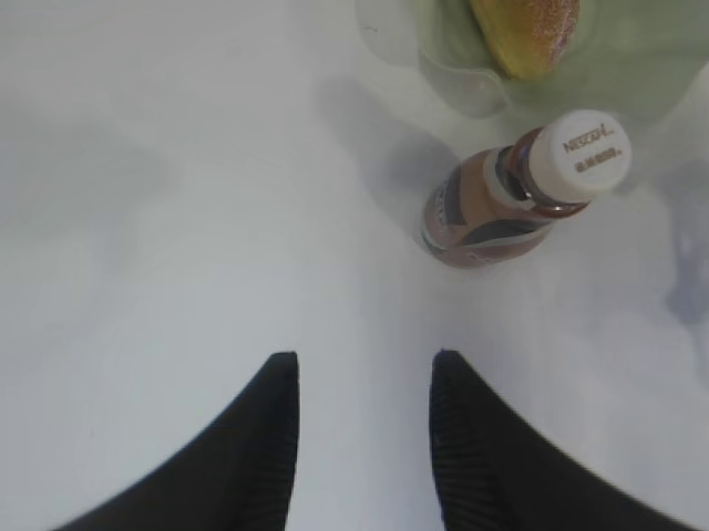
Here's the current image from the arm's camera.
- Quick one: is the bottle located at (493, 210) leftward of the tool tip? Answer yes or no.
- no
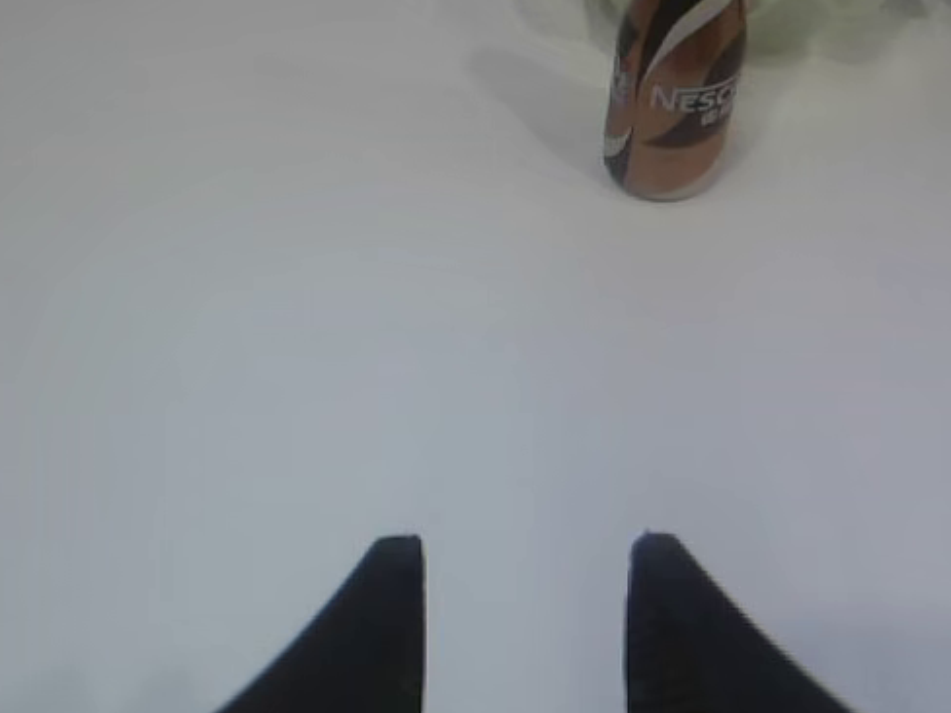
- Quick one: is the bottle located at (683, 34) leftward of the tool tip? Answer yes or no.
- no
